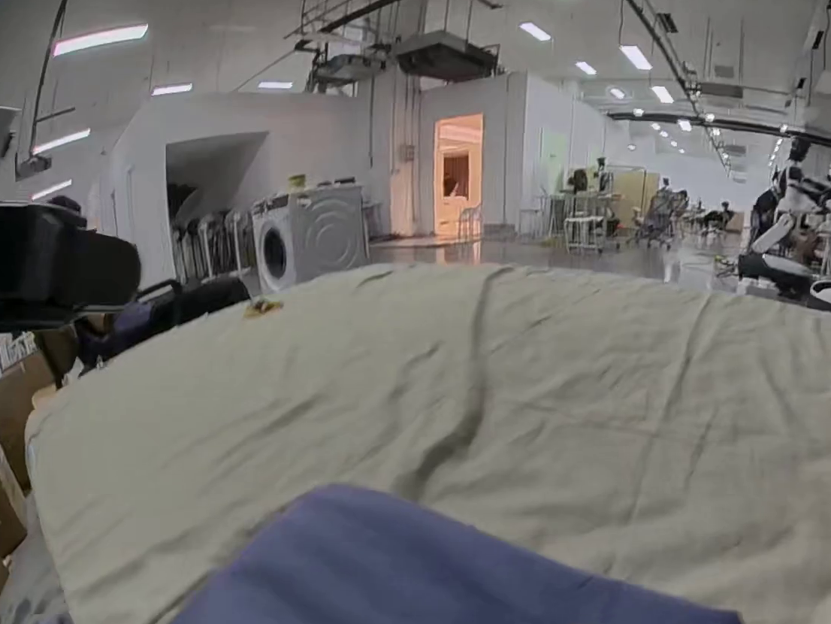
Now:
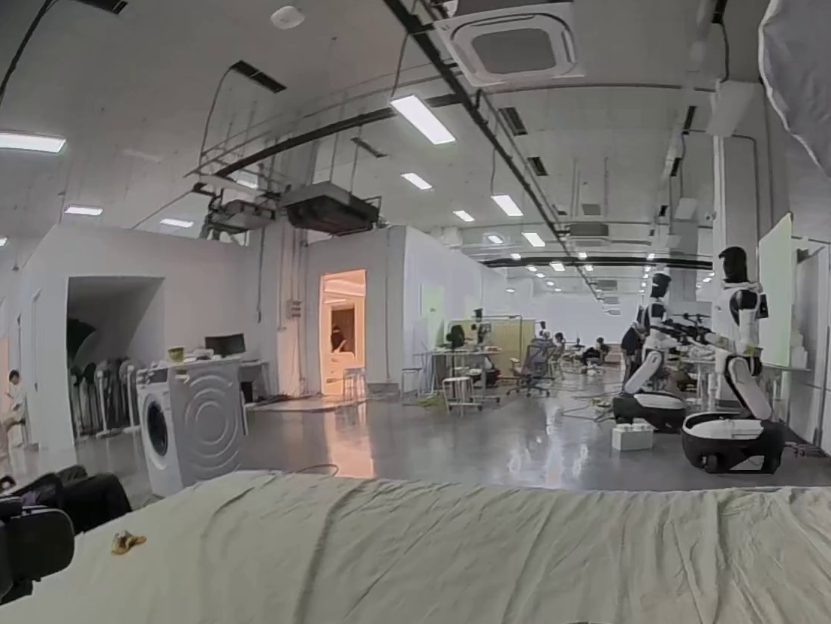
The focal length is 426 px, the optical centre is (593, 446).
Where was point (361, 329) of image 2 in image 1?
[476, 173]
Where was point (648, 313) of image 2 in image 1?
[784, 175]
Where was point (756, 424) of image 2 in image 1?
out of view
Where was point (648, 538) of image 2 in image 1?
[806, 331]
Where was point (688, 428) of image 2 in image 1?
[816, 293]
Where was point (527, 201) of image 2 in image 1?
[657, 54]
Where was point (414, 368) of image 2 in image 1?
[532, 210]
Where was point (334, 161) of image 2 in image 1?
[448, 11]
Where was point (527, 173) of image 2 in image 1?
[657, 27]
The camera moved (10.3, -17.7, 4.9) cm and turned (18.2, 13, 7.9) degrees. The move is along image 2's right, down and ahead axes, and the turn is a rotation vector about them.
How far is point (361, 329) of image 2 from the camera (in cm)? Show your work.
Match in image 1: (476, 173)
Lens distortion: too large to triangulate
Depth: about 646.8 cm
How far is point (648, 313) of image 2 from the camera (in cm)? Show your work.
Match in image 1: (784, 175)
Lens distortion: too large to triangulate
Depth: about 380.8 cm
